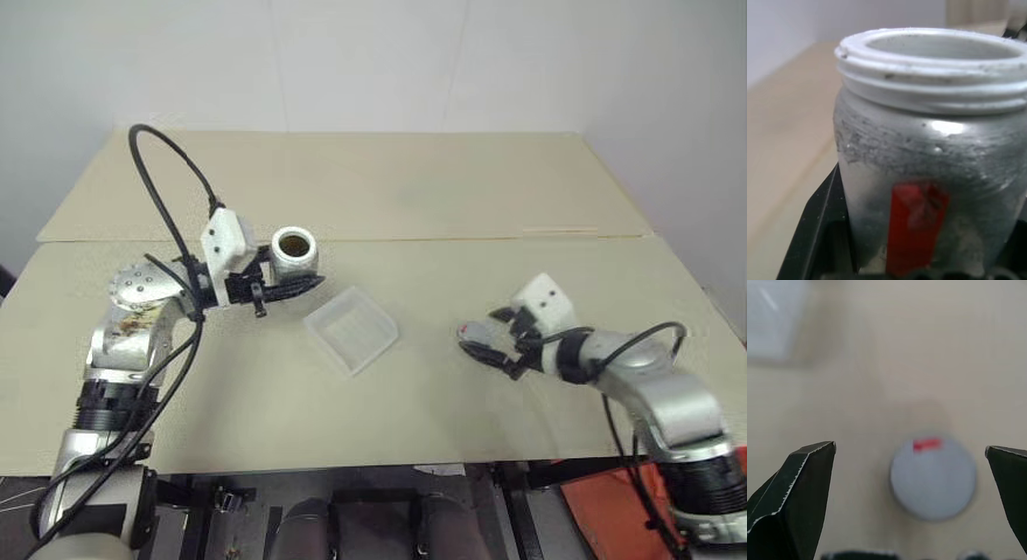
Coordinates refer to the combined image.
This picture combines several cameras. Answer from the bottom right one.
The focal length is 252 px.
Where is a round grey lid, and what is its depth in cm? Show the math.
Location: (933, 478)
Endpoints: (890, 474), (976, 481)
Size in pixels = √((976 - 890)² + (481 - 474)²) = 86 px
True size ≈ 4.6 cm
Depth = focal length · true size / size in pixels = 252 · 4.6 / 86 = 13.5 cm
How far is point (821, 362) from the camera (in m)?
0.162
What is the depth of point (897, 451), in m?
0.136
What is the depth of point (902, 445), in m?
0.138
